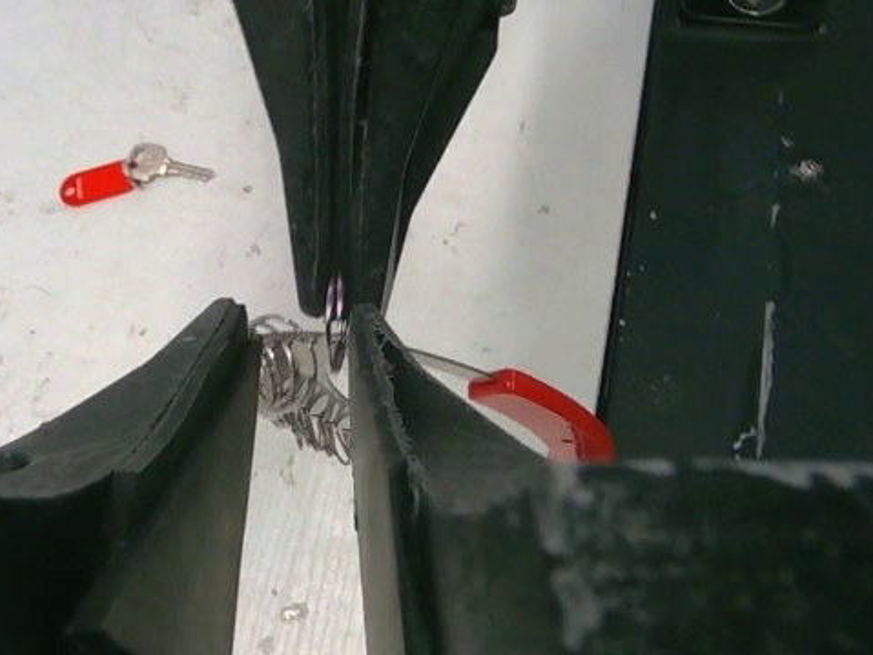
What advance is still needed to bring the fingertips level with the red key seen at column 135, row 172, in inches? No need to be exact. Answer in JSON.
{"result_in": 9}
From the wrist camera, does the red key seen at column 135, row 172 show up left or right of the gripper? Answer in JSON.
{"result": "left"}
